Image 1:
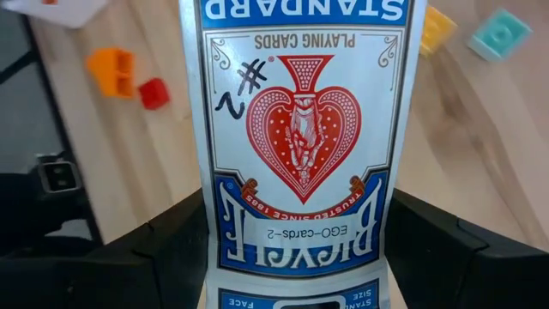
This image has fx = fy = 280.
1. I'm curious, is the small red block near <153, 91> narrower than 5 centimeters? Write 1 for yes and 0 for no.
1
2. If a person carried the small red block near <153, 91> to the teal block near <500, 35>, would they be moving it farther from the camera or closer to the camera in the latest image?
Closer
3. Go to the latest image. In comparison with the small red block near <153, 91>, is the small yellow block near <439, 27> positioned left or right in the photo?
Right
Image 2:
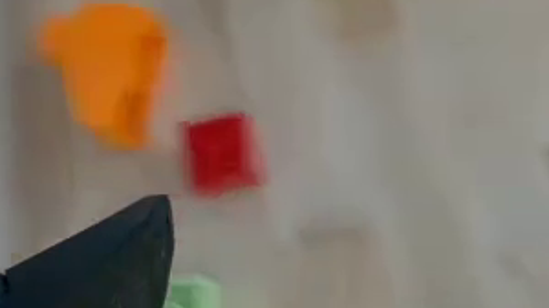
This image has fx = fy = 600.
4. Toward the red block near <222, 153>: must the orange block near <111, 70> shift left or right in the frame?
Right
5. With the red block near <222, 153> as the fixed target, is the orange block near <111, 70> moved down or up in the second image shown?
Down
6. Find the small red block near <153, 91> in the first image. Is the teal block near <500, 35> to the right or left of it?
Right
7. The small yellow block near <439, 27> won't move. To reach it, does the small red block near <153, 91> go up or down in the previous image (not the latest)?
Up
